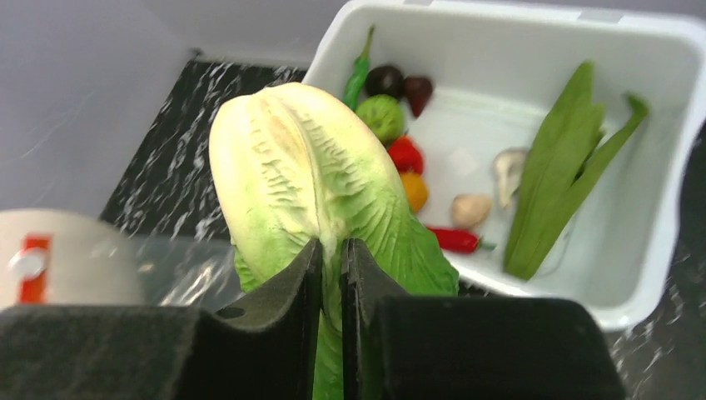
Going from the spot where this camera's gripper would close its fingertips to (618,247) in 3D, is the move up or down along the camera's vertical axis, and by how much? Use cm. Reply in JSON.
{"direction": "down", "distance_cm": 2.4}

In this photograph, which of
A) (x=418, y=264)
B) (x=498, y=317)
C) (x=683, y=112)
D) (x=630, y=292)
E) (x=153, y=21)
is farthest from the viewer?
(x=153, y=21)

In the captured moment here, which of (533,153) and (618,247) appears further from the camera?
(533,153)

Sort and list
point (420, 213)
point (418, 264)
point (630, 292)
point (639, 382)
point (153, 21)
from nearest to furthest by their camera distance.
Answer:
point (418, 264)
point (630, 292)
point (639, 382)
point (420, 213)
point (153, 21)

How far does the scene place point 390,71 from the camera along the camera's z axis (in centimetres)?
54.9

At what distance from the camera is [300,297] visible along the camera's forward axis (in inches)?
3.44

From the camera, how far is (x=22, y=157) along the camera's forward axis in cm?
61.2

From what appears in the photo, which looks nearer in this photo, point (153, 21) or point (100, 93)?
point (100, 93)

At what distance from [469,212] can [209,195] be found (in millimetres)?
445

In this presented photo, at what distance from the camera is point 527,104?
506 mm

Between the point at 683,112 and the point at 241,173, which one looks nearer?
the point at 241,173

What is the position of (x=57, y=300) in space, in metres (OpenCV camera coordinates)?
(-0.326, 0.107, 0.394)

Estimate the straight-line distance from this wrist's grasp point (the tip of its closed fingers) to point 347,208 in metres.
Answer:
0.016

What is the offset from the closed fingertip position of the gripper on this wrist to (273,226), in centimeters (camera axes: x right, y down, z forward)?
(-2.6, -0.7, 0.6)

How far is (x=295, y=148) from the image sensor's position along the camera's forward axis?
0.155m

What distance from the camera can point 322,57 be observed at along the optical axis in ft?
1.580

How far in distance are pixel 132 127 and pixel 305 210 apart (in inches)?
30.47

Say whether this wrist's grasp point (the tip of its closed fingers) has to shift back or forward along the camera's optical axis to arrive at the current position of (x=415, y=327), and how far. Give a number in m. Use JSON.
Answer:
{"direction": "back", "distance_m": 0.117}

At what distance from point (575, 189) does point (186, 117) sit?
0.701 m

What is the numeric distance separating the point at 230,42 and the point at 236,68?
58mm

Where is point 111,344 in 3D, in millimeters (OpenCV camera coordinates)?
(-21, 12, 31)

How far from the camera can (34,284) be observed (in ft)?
0.712

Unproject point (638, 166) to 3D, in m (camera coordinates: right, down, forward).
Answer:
(0.300, -0.039, 0.376)

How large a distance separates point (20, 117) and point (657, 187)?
88.3 centimetres

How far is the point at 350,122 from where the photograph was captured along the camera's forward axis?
6.54 inches

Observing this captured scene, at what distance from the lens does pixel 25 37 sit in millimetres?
581

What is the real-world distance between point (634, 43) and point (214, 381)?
0.488 m
